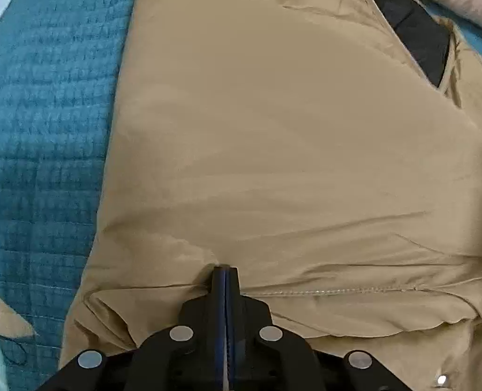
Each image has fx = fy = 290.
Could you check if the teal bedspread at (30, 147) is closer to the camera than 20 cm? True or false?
true

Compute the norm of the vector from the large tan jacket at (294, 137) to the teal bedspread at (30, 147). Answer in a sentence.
The distance of the large tan jacket at (294, 137) from the teal bedspread at (30, 147) is about 15.4 cm.

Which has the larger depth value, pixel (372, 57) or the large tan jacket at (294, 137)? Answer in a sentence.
Of pixel (372, 57) and the large tan jacket at (294, 137), the more distant from the viewpoint is pixel (372, 57).

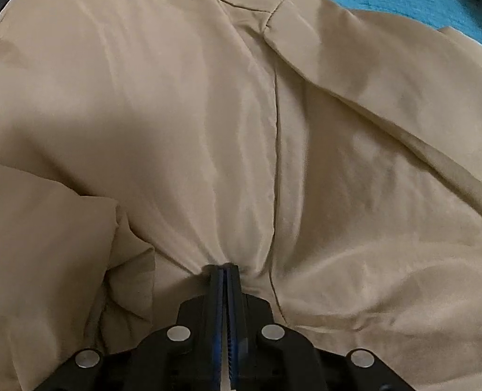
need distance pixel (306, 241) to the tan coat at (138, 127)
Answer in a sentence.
Between pixel (306, 241) and the tan coat at (138, 127), the distance is 7.9 cm.

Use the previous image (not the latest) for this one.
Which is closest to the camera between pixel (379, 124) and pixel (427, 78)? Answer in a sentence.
Of pixel (379, 124) and pixel (427, 78), the camera is closer to pixel (379, 124).

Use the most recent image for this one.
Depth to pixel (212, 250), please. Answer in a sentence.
The depth of pixel (212, 250) is 11.0 cm.

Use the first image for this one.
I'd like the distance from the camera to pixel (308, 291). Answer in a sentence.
Looking through the camera, pixel (308, 291) is about 12.5 cm away.

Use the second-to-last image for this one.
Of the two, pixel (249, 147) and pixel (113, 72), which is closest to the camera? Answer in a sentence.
Looking at pixel (249, 147) and pixel (113, 72), what sits nearer the lens is pixel (249, 147).

